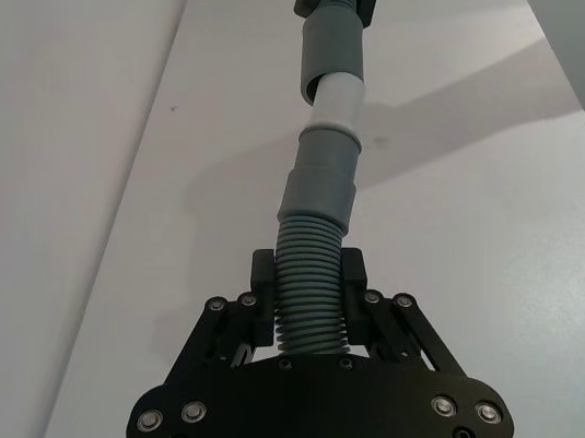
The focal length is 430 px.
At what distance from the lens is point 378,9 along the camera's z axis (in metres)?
0.545

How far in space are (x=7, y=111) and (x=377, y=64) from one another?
360 millimetres

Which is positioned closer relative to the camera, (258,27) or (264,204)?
(264,204)

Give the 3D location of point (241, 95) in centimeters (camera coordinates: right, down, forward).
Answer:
(-6.1, -14.6, 50.7)

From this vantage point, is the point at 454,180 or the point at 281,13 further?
the point at 281,13

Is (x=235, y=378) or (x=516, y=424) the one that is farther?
(x=516, y=424)

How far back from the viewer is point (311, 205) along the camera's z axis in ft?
0.539

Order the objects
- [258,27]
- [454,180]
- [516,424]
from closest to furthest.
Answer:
[516,424] → [454,180] → [258,27]

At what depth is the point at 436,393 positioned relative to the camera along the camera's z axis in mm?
106

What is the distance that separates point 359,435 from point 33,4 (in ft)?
1.375

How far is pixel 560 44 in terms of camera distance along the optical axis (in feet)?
3.047

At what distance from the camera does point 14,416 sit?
0.307 meters

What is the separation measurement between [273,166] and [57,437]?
28.4 cm

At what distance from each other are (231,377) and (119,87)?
45.3cm

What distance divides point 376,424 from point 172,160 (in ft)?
1.362

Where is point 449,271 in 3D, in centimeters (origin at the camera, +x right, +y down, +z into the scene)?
(11.7, 3.9, 31.9)

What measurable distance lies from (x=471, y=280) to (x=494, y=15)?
338 mm

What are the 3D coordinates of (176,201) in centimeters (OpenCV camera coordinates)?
(-11.6, -1.8, 43.1)

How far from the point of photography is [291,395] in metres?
0.106

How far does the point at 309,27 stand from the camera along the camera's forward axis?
190mm

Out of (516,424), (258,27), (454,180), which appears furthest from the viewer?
(258,27)

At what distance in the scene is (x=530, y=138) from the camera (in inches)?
14.70

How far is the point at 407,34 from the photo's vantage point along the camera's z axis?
0.499 meters
